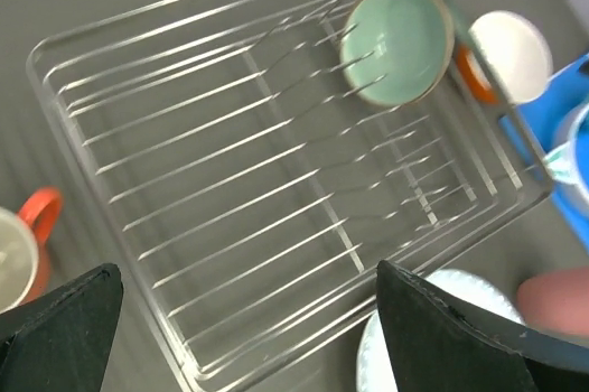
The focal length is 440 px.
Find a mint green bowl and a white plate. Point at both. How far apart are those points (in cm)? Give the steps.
Mint green bowl: pixel (399, 28), depth: about 44.1 cm
White plate: pixel (376, 386), depth: about 42.5 cm
Offset across the image: about 35.8 cm
Depth offset = 44.1 - 42.5 = 1.6 cm
Total distance = sqrt(offset across the image^2 + depth offset^2) = sqrt(35.8^2 + 1.6^2) = 35.8 cm
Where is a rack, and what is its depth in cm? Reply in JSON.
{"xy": [254, 190], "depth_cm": 46.6}
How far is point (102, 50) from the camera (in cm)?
45.5
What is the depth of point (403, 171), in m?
0.51
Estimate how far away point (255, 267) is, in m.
0.45
